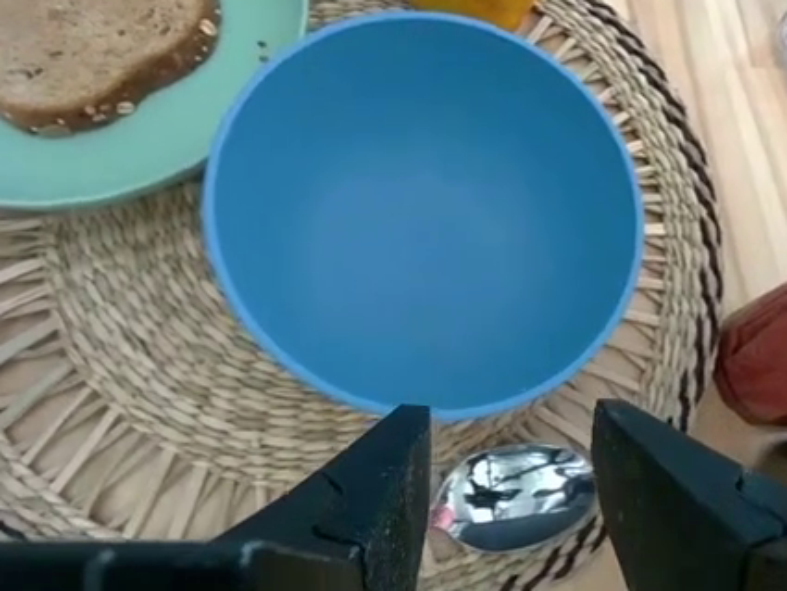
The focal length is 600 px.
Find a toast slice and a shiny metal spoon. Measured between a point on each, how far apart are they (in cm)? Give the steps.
Toast slice: at (65, 43), depth ≈ 25.8 cm
Shiny metal spoon: at (517, 495), depth ≈ 25.5 cm
Offset across the image ≈ 27.6 cm
Depth offset = 25.8 − 25.5 = 0.3 cm
Total distance = √(offset across the image² + depth offset²) = √(27.6² + 0.3²) = 27.6 cm
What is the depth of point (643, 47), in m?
0.33
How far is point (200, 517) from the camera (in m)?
0.23
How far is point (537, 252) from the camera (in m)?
0.25
